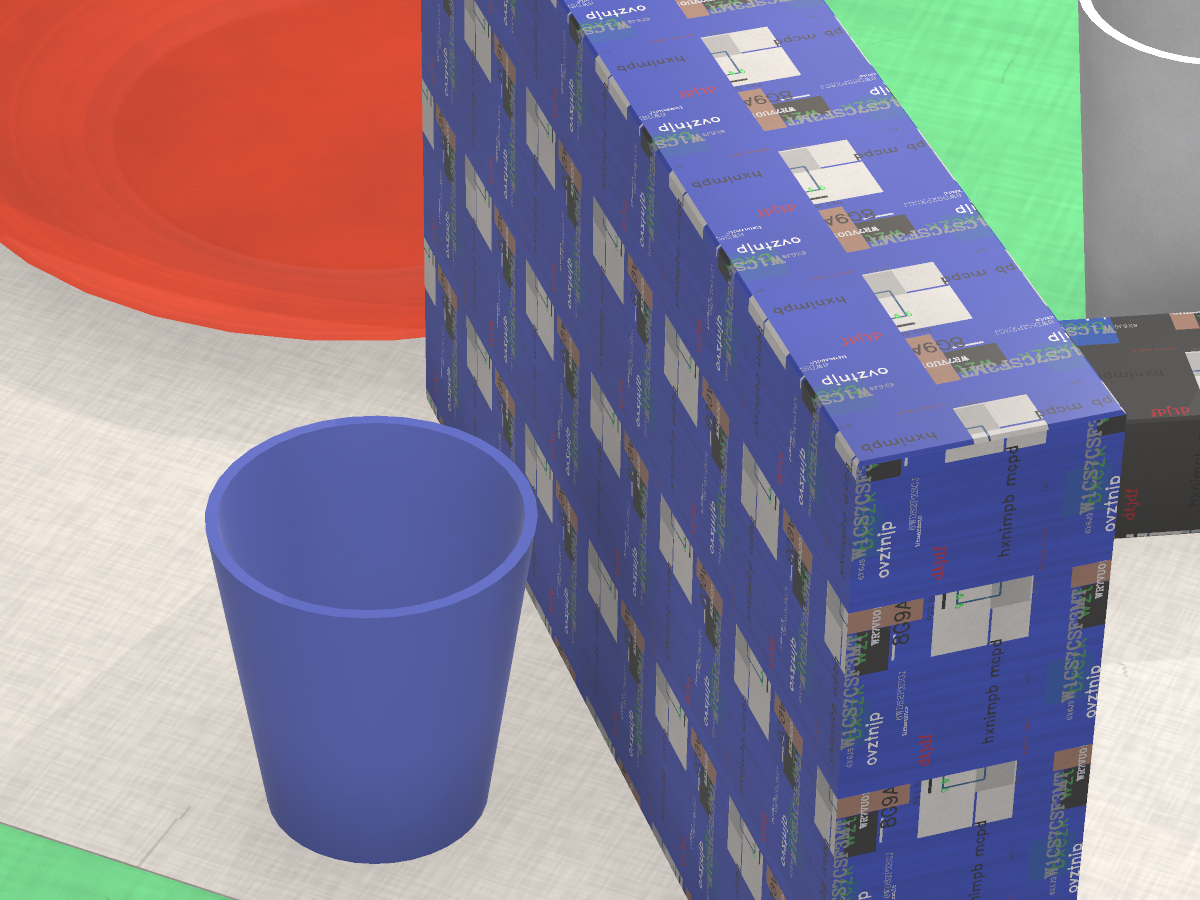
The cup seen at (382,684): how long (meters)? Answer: 0.107
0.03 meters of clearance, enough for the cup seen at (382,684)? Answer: No
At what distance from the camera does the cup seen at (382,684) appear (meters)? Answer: 1.031
